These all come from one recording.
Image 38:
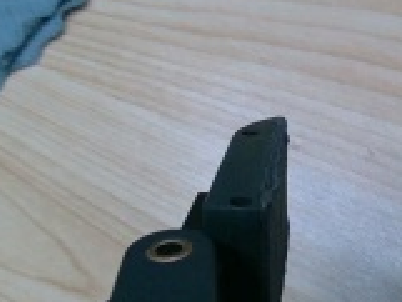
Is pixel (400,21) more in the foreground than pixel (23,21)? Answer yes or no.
yes
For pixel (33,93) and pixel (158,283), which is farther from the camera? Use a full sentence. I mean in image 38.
Between pixel (33,93) and pixel (158,283), the greater distance from the camera belongs to pixel (33,93).
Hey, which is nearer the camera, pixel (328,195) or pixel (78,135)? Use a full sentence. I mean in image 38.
Depth-wise, of pixel (328,195) and pixel (78,135), the nearer is pixel (328,195).
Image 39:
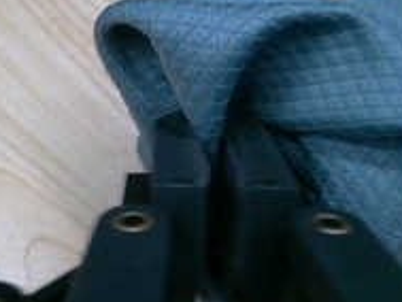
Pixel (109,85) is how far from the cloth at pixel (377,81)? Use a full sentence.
The segment joining the cloth at pixel (377,81) and pixel (109,85) has a length of 8.8 centimetres.
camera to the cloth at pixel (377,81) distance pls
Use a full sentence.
The estimated depth of the cloth at pixel (377,81) from the camera is 9.1 centimetres.
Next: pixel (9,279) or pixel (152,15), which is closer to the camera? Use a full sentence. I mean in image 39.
From the camera's viewpoint, the closer of pixel (9,279) and pixel (152,15) is pixel (152,15).
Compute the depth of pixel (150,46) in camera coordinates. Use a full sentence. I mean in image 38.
From where the picture was taken, pixel (150,46) is about 17.9 centimetres away.
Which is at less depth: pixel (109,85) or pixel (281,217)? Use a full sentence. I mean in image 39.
Between pixel (109,85) and pixel (281,217), the one more in the foreground is pixel (281,217).
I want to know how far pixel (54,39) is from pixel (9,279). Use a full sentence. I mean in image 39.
The Euclidean distance from pixel (54,39) to pixel (9,279) measures 8.5 centimetres.
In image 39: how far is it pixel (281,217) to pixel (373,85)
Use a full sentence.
The real-world distance between pixel (281,217) and pixel (373,85) is approximately 3.4 centimetres.
